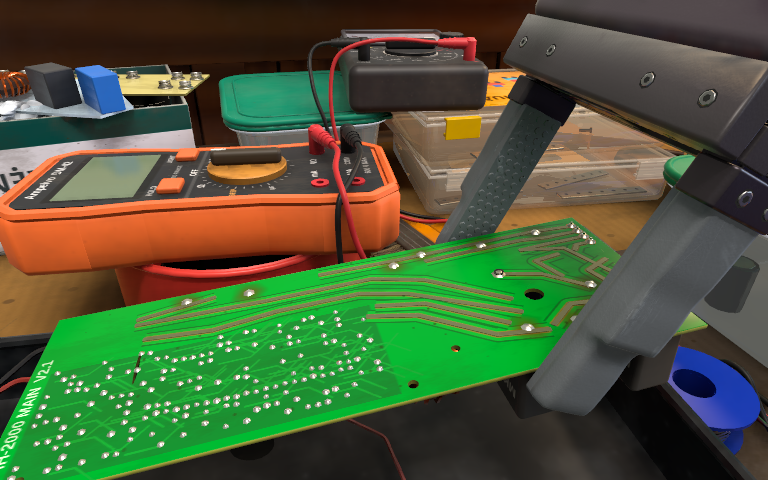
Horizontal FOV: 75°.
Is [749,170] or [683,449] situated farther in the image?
[683,449]

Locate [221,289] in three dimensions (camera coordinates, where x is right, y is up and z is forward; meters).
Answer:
(-0.068, -0.021, 0.208)

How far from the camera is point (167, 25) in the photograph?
55.0cm

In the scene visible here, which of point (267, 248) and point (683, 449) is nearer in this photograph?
point (683, 449)

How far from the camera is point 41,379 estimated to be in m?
0.17

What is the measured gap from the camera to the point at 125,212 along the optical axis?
0.25 meters

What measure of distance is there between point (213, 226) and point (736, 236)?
224 mm

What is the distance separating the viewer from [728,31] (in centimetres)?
11.7

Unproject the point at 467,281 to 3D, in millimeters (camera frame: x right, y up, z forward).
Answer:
(33, -17, 199)

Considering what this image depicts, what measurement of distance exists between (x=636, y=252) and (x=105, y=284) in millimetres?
340

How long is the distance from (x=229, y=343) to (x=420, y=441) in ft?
0.35

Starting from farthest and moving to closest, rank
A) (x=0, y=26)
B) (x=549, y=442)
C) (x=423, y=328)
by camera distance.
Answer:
1. (x=0, y=26)
2. (x=549, y=442)
3. (x=423, y=328)

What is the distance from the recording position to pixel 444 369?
0.16 metres

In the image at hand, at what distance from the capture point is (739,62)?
4.45 inches

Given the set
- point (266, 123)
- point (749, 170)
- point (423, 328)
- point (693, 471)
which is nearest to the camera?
point (749, 170)

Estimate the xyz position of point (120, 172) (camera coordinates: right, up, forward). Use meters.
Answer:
(-0.151, 0.039, 0.287)

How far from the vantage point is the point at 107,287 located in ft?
1.14

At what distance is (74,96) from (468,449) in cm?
36.1

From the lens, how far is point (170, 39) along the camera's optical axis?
557 mm

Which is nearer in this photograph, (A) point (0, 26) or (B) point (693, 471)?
(B) point (693, 471)

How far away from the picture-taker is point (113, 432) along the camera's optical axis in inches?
5.83

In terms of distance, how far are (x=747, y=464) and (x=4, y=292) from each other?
1.458 ft

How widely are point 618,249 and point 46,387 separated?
0.38m
